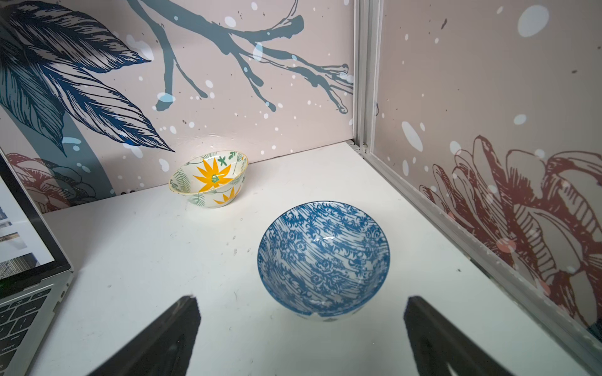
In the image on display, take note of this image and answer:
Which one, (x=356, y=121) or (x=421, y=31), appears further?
(x=356, y=121)

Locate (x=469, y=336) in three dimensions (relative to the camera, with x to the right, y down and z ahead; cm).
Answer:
(14.0, 11.7, 17.5)

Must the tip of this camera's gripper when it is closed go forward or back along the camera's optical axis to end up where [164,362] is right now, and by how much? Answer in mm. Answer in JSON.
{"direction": "back", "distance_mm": 18}

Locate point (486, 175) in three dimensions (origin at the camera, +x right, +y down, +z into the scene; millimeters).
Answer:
(244, -13, 277)

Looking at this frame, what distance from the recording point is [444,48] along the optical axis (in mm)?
296

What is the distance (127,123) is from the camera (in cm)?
42.1

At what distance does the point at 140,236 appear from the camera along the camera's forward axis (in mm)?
317

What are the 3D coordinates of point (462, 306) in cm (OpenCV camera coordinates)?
(14.8, 10.3, 19.4)

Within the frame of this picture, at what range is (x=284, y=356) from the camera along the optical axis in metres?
0.179

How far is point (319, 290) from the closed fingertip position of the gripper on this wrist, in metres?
0.122

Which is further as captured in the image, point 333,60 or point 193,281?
point 333,60

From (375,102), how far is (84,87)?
56.5 cm

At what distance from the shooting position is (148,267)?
10.56 inches

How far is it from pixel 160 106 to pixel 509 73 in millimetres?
548

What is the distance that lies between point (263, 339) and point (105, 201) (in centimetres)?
41.9

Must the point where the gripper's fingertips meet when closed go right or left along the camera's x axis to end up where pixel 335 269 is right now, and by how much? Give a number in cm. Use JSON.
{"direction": "right", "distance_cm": 3.5}

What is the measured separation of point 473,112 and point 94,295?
51.2 centimetres

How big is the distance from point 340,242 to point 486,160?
218 millimetres

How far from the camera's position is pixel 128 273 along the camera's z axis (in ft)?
0.868

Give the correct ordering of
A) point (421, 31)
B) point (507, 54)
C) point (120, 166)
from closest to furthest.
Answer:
point (507, 54) → point (421, 31) → point (120, 166)

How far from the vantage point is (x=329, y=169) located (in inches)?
15.92

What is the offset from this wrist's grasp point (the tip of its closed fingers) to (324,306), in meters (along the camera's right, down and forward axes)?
(0.020, 0.051, 0.096)

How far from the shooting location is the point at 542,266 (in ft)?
0.776

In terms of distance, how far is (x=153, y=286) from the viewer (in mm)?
245

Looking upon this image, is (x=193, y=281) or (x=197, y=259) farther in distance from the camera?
(x=197, y=259)

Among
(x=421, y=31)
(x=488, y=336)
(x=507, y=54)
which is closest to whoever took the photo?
(x=488, y=336)

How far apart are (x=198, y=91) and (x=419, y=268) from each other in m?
0.470
